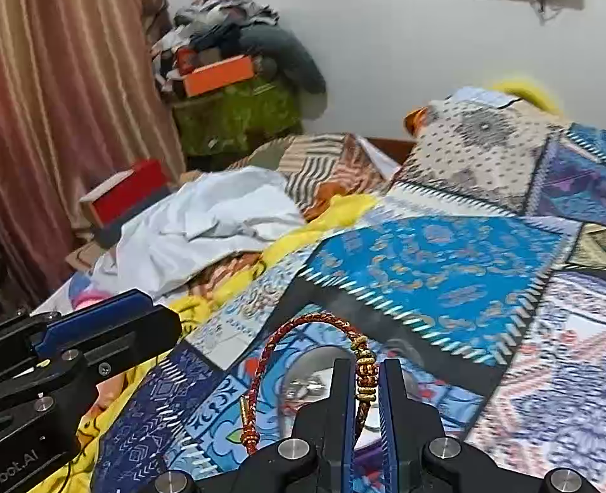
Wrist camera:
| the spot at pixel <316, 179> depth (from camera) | 1.073 m. |
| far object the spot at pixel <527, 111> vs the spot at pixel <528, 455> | The spot at pixel <527, 111>. |
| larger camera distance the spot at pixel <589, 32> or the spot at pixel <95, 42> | The spot at pixel <95, 42>. |
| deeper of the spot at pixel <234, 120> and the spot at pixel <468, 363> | The spot at pixel <234, 120>. |
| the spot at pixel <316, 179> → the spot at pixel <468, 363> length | 0.846 m. |
